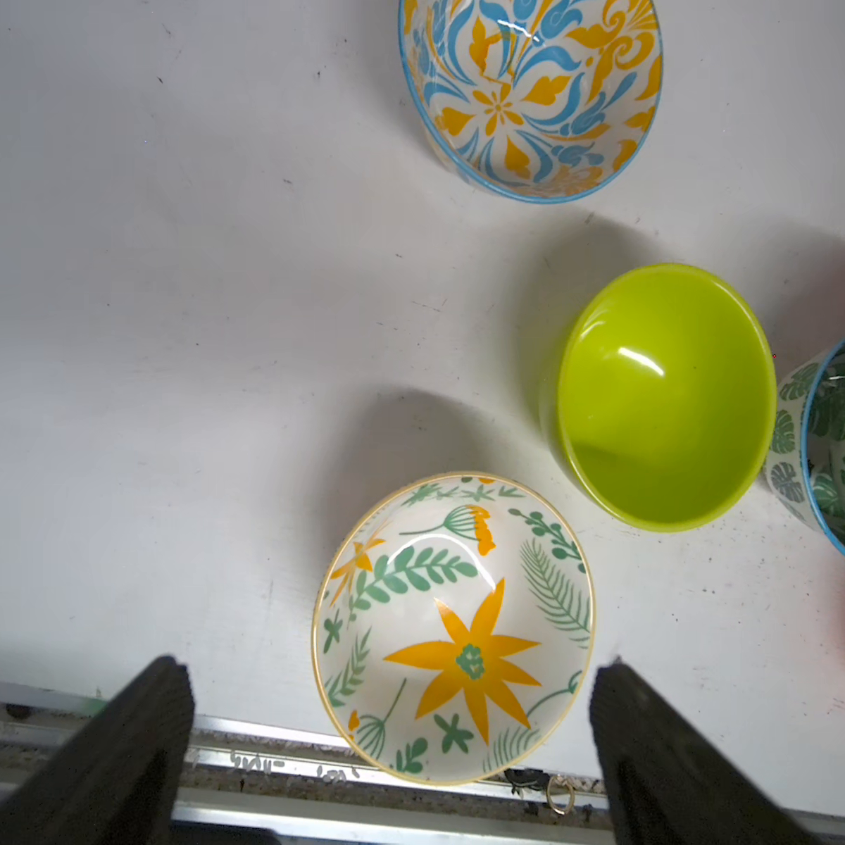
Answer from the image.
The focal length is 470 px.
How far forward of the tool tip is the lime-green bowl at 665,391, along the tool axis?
Estimated 16.4 cm.
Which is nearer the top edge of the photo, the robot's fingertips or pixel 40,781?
The robot's fingertips are nearer the top of the photo than pixel 40,781.
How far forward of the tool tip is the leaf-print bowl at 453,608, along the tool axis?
Estimated 10.9 cm.
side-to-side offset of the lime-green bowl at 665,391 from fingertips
Estimate: 14.1 cm to the right.
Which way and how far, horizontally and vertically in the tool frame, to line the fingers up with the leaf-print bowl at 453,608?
It's 2.8 cm to the right and 10.1 cm down.
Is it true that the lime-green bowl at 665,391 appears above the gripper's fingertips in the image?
Yes.
